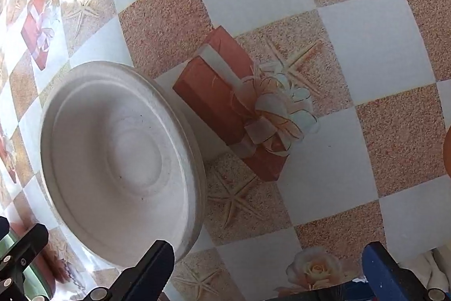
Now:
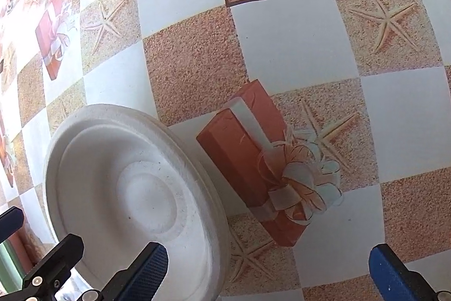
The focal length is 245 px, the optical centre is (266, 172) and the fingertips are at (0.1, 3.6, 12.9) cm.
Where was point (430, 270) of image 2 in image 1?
[426, 201]
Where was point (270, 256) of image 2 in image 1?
[256, 193]
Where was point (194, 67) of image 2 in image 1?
[165, 27]
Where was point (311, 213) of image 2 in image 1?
[289, 143]
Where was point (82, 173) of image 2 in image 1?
[75, 140]
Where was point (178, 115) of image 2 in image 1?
[155, 71]
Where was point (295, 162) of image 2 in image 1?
[265, 94]
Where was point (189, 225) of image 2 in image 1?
[174, 173]
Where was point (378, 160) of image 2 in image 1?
[348, 83]
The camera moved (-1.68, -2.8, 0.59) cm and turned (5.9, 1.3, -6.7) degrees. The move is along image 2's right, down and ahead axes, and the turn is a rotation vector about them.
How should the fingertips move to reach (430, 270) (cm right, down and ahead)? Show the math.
In image 1: (426, 201)
Lens distortion: too large to triangulate
Estimated depth ≈ 16.5 cm
Right of the camera ≈ 14.2 cm
Down from the camera ≈ 8.5 cm
From the fingertips = (right, down, depth) − fingertips = (14.2, 8.5, 16.5) − (0.1, 3.6, 12.9) = (14.1, 4.9, 3.6) cm
Between the fingers? no
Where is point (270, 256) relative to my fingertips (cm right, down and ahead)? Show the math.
In image 1: (256, 193)
Lens distortion: small
Corrected for the turn = (256, 193) rotated by (-5.9, -1.3, 6.7) degrees = (246, 217)
Parallax in y = 217 − 256 = -39 px
Pixels from centre = 217 − 172 = 45 px
Depth = (focal length × move down − pixels from centre × move ahead) / parallax = (245 × (-2.8) − 45 × 0.59) / (-39) = (-686 − 26.55) / (-39) = -712.55 / (-39) = 18.3 cm
Right of the camera ≈ 0.3 cm
Down from the camera ≈ 6.5 cm
From the fingertips = (right, down, depth) − fingertips = (0.3, 6.5, 18.3) − (0.1, 3.6, 12.9) = (0.2, 2.9, 5.4) cm
Between the fingers? no
